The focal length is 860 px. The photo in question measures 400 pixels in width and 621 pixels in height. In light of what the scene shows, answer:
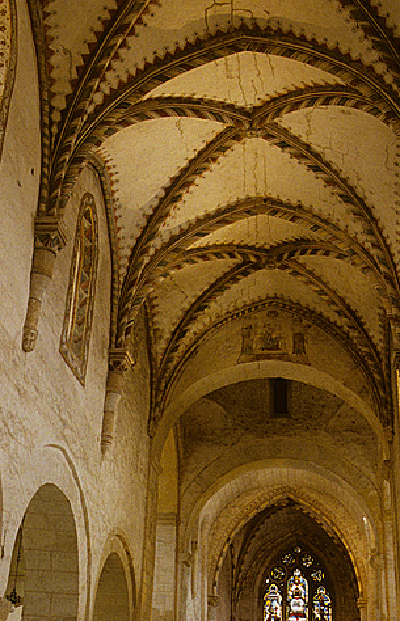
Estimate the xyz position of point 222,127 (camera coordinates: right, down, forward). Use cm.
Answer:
(33, -268, 1283)

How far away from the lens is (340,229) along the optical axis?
13962mm

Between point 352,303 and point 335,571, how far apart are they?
19.2 meters

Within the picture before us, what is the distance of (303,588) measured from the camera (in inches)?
1283

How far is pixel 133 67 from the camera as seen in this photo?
1100 cm

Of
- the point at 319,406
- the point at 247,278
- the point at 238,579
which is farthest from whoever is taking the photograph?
the point at 238,579

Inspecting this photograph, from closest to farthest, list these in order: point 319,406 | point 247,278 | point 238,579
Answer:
point 247,278 < point 319,406 < point 238,579

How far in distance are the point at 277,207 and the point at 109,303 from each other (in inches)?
125

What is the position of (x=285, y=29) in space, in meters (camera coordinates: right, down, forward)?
(1.06, -3.48, 10.90)

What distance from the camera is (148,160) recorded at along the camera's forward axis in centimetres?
1298

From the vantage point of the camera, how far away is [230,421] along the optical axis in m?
20.8

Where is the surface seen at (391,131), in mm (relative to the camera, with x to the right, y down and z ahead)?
(2589, -2411, 11728)

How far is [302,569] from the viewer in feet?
108

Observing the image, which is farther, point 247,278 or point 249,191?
point 247,278

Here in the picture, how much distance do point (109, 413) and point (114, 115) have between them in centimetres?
459

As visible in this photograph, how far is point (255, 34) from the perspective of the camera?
1095 centimetres

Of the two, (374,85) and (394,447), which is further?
(394,447)

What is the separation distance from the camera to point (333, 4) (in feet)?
33.5

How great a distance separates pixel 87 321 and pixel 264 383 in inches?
361

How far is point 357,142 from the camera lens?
12291mm

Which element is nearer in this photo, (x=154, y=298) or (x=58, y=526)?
(x=58, y=526)

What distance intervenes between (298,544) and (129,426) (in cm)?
2007

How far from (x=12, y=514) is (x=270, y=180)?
7.23 meters
